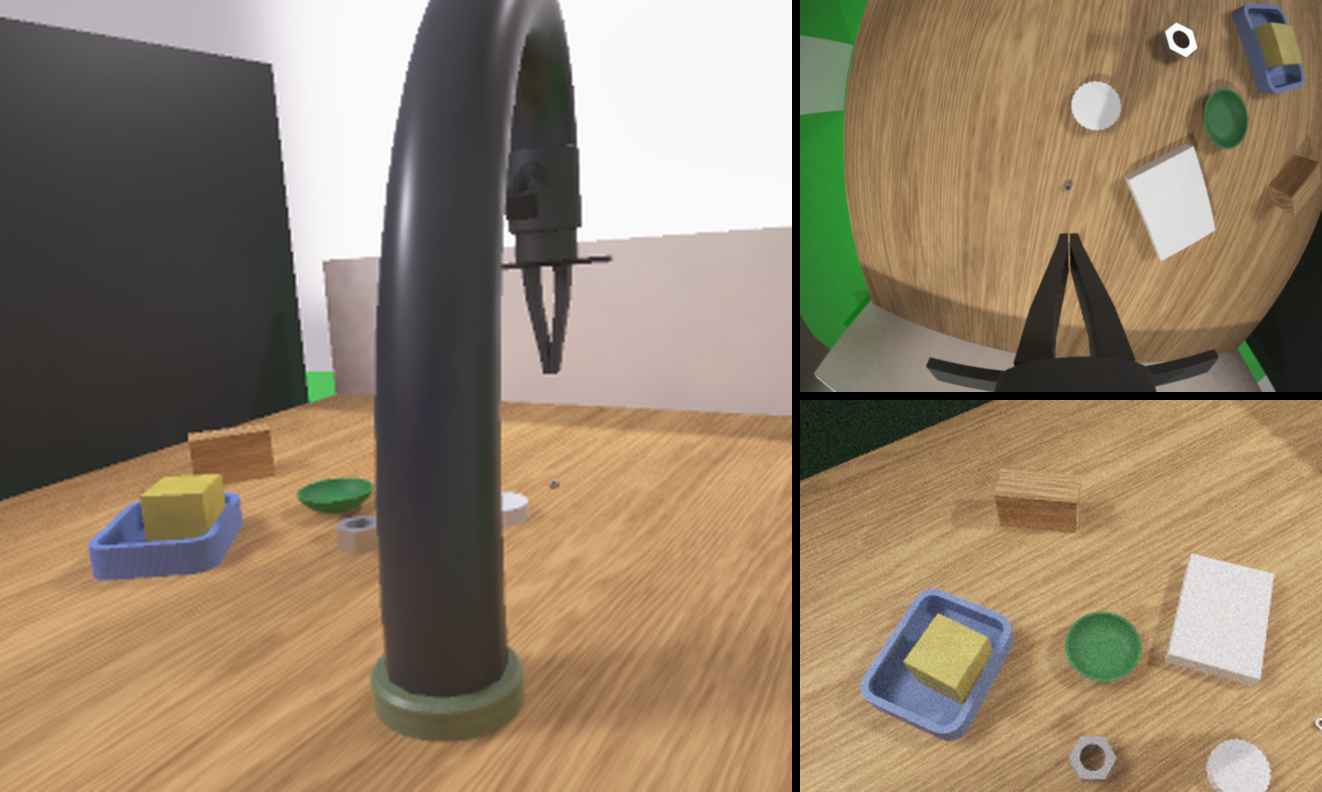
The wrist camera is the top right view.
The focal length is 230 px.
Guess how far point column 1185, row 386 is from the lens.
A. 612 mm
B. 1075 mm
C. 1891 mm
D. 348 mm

D

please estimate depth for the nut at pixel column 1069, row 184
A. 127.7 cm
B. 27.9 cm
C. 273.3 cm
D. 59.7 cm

B

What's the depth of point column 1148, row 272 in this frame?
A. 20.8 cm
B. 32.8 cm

B

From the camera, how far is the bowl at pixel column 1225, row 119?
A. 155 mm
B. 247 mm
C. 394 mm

B

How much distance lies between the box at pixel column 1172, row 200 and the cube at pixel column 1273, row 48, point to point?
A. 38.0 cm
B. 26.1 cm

B

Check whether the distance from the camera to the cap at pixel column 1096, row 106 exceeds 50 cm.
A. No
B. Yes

A

